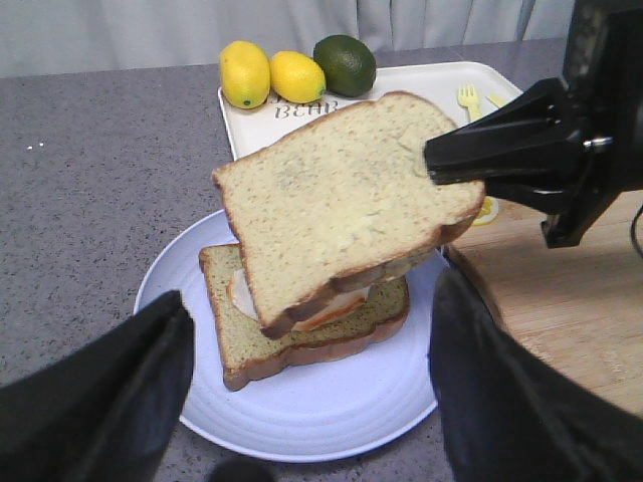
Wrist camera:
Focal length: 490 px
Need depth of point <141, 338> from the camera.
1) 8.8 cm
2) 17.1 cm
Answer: 1) 8.8 cm
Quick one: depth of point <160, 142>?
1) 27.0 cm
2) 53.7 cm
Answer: 2) 53.7 cm
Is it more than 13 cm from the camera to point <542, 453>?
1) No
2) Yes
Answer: 1) No
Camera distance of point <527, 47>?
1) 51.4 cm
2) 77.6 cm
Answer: 2) 77.6 cm
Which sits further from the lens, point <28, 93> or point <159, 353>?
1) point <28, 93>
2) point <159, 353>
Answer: 1) point <28, 93>
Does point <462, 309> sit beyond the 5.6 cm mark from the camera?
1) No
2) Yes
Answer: 2) Yes
